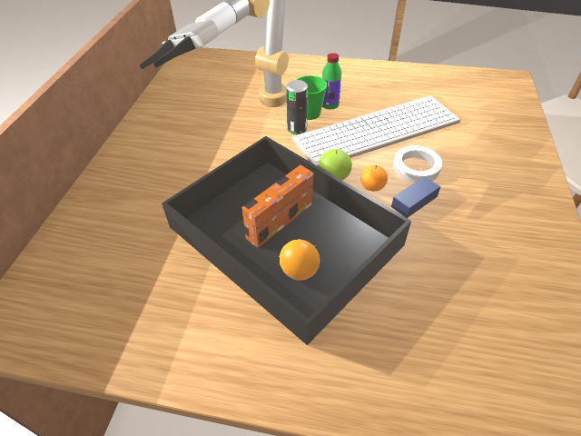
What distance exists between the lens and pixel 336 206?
0.964 m

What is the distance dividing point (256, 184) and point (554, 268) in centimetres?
64.0

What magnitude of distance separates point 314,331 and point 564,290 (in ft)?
1.572

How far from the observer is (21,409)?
3.130 ft

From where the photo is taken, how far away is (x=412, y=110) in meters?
1.182

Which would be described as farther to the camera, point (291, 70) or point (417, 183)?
point (291, 70)

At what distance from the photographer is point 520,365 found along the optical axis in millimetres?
721

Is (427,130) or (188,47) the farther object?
(427,130)

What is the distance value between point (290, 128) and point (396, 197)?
35.5 cm

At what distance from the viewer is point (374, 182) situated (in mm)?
960

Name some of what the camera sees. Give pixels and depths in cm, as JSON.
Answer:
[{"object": "keyboard", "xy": [377, 129], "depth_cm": 112.8}, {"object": "box", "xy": [278, 205], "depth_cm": 85.9}, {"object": "bottle", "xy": [332, 82], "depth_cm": 115.8}]

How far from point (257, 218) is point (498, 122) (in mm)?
755

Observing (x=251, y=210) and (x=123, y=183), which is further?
(x=123, y=183)

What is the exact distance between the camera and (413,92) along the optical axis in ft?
4.176

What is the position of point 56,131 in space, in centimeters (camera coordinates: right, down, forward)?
(-52.1, -19.3, 95.1)

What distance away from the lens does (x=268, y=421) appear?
0.665 meters

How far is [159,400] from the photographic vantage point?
2.257 ft

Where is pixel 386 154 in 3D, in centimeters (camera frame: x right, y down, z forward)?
(23.9, -15.8, 108.5)
